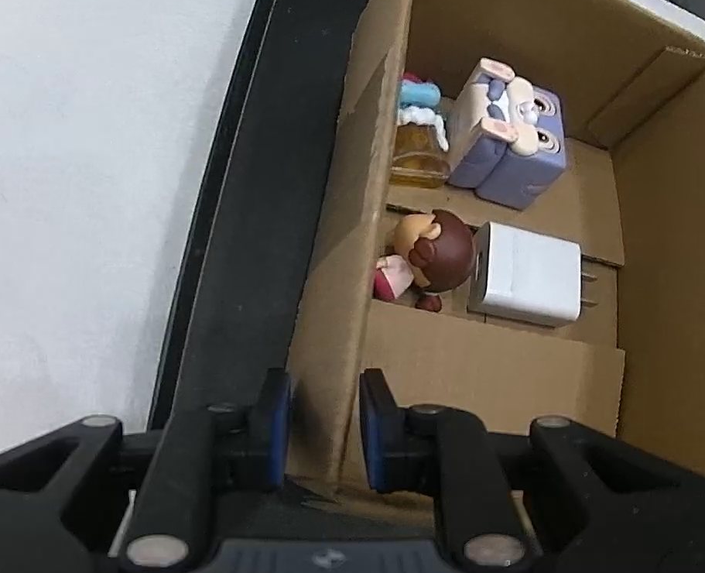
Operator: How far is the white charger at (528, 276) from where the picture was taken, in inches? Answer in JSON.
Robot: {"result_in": 9.4}
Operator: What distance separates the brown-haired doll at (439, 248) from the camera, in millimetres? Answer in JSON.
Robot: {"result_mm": 220}
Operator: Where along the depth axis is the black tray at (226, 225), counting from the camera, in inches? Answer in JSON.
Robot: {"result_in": 9.4}
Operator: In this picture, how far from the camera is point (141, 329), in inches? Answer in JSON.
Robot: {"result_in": 8.6}
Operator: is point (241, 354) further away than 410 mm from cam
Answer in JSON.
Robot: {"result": false}
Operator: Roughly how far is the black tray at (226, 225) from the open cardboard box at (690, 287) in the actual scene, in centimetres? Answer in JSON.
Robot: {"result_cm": 20.0}
